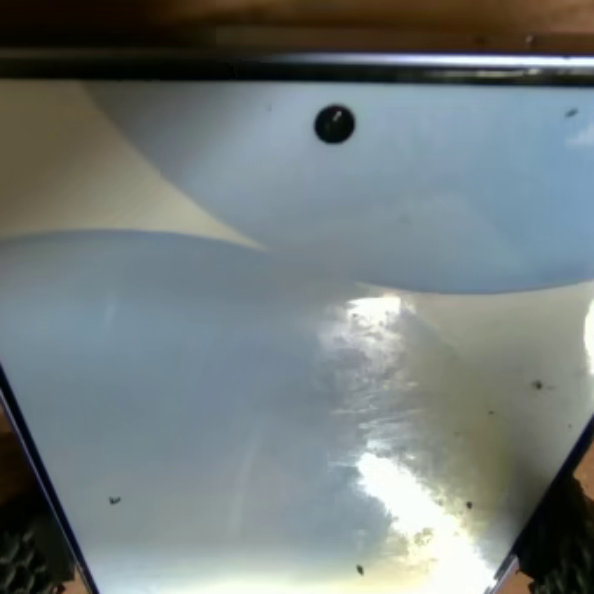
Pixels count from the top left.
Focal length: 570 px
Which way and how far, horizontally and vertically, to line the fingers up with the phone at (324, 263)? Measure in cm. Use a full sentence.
To line the gripper up with the phone at (324, 263), it should move 0.6 cm to the right and 5.0 cm up.
